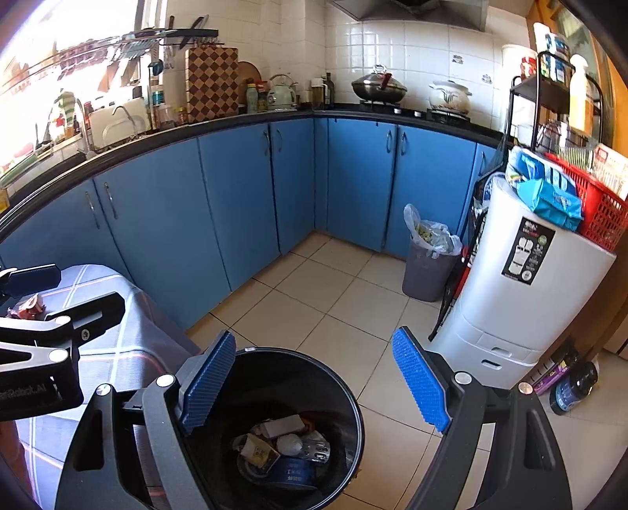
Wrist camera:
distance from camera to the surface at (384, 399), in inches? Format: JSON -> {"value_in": 28.3}
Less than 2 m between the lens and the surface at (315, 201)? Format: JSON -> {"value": true}
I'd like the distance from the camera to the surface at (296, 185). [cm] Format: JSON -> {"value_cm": 121.7}
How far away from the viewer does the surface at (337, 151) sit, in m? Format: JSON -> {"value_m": 1.168}
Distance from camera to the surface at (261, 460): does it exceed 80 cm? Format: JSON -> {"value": false}
